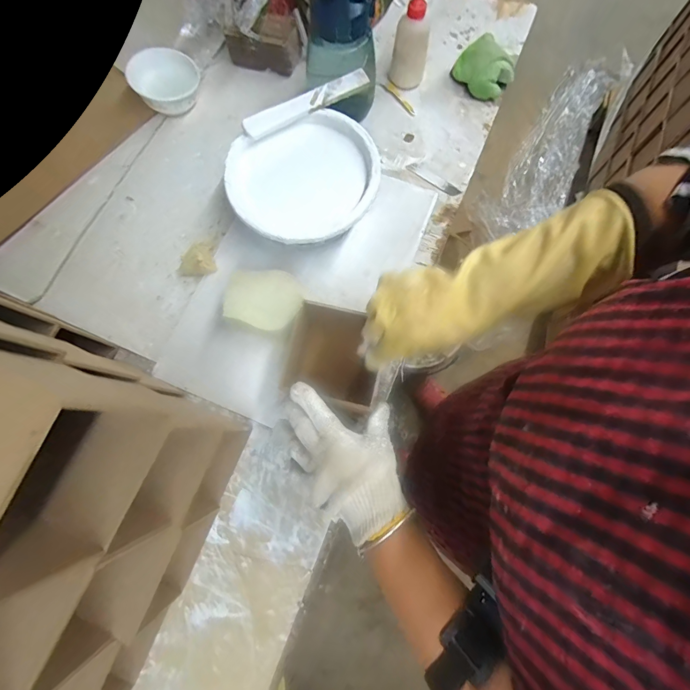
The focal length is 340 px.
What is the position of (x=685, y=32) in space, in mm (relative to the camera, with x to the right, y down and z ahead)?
(936, -861, 947)

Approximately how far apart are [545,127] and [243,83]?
134.7 cm

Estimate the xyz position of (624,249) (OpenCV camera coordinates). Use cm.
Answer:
(21.6, -7.4, 26.6)

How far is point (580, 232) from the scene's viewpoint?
277 millimetres

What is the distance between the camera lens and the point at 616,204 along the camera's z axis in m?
0.266

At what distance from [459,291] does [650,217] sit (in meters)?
0.147

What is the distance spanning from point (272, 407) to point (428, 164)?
48.5 centimetres

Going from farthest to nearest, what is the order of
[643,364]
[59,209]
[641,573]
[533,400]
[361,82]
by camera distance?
[59,209]
[361,82]
[533,400]
[643,364]
[641,573]

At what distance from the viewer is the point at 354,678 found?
98.9cm

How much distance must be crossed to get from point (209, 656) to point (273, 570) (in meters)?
0.121

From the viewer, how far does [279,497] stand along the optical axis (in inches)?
18.51

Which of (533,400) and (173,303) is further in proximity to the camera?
(173,303)

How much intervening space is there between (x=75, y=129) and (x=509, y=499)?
0.904 metres

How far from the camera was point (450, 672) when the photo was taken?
10.09 inches

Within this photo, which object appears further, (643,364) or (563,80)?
(563,80)

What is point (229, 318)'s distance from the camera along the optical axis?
0.469 metres

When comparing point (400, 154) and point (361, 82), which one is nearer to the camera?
point (361, 82)

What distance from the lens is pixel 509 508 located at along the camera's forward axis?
214mm

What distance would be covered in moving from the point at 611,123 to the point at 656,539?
5.303 feet

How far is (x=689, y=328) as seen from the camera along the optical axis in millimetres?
170

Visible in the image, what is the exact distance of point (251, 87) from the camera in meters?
0.653

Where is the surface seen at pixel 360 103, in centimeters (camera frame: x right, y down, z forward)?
(2.7, -42.1, 60.1)

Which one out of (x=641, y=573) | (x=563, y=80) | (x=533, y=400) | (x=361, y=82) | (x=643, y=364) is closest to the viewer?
(x=641, y=573)
